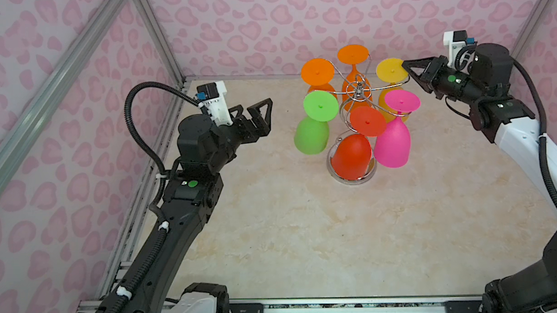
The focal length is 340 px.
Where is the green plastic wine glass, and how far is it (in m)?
(320, 107), 0.713 m
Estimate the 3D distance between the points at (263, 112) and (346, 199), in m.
0.41
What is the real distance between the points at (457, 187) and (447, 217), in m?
0.10
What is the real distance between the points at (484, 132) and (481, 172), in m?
0.42
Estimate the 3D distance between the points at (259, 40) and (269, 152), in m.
0.38
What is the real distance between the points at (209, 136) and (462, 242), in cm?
68.3
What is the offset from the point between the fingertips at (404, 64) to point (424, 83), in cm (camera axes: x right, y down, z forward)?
2.2, 4.9, -8.0
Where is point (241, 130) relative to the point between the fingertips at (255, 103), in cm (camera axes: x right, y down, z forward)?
-1.2, 5.4, -8.7
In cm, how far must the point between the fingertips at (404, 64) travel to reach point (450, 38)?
11.2
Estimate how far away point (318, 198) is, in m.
0.94
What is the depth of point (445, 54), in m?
1.21
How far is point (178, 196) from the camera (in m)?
0.56
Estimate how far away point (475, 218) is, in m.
0.90
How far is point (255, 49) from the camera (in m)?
1.17
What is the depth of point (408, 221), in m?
0.90
